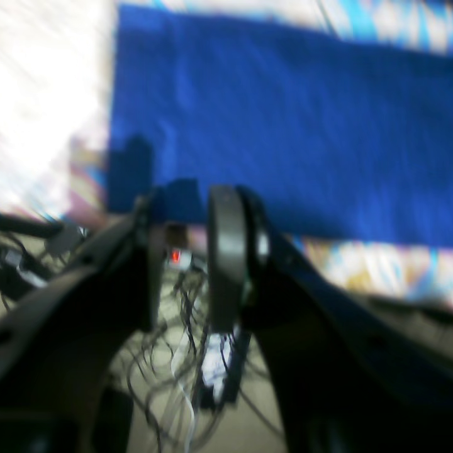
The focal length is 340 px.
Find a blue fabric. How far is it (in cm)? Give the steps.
Position in the image: (400, 146)
Edges: (348, 238), (363, 45)
Size in the image = sqrt((363 - 348)^2 + (238 - 45)^2) = 194 px
Actual size: about 10.5 cm
Distance = focal length * actual size / size in the image = 340 * 10.5 / 194 = 18.4 cm
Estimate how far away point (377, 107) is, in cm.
18.6
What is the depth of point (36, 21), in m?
0.165
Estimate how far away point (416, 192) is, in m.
0.192
